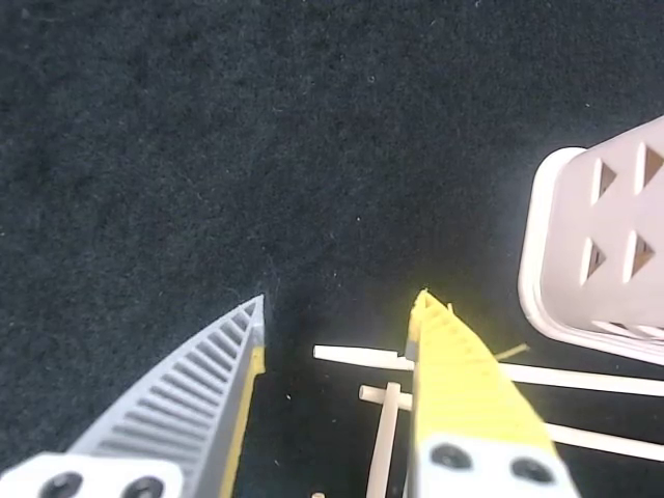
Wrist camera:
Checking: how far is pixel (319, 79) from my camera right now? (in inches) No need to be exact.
7
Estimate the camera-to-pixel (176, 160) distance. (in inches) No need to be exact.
6
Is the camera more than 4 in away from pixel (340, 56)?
yes
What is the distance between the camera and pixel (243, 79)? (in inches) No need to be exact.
6
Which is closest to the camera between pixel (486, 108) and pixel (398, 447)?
pixel (398, 447)
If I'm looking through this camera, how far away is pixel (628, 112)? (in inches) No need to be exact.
8
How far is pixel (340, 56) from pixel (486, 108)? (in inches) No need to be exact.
2
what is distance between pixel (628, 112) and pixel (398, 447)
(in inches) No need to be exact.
6
